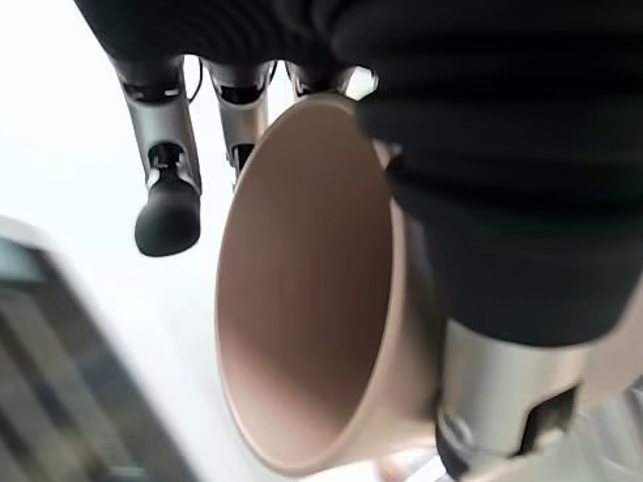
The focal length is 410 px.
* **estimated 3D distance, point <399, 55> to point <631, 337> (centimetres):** 12
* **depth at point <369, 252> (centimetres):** 15
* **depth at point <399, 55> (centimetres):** 5
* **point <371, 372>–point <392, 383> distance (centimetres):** 8
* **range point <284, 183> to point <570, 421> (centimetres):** 10
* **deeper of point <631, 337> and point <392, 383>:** point <631, 337>
